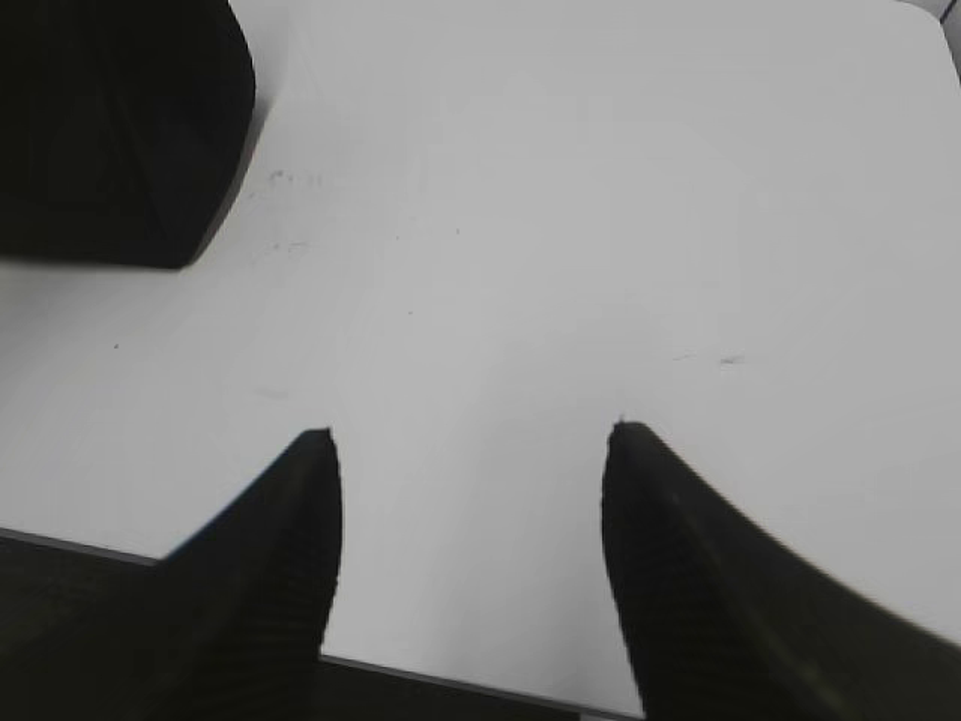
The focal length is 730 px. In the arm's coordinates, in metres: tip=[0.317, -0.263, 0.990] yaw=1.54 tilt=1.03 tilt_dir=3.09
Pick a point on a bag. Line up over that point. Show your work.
Bag: at (113, 126)
Spot straight below the gripper: (451, 698)
Offset right in the image ≈ -0.141 m
Offset up in the image ≈ 0.200 m
Image right, in the arm's axes = (cos(yaw), sin(yaw)) = (cos(1.54), sin(1.54)) = (0.031, 1.000)
Image up, in the arm's axes = (-sin(yaw), cos(yaw)) = (-1.000, 0.031)
Move = offset right × image right + offset up × image up = -0.141 × (0.031, 1.000) + 0.200 × (-1.000, 0.031) = (-0.204, -0.135) m
New position = tip + move = (0.317, -0.263) + (-0.204, -0.135) = (0.113, -0.398) m
Length of the move = √((-0.204)² + (-0.135)²) = 0.245 m
Lined up before moving (within 0.02 m)? 0.245 ≥ 0.02, so no
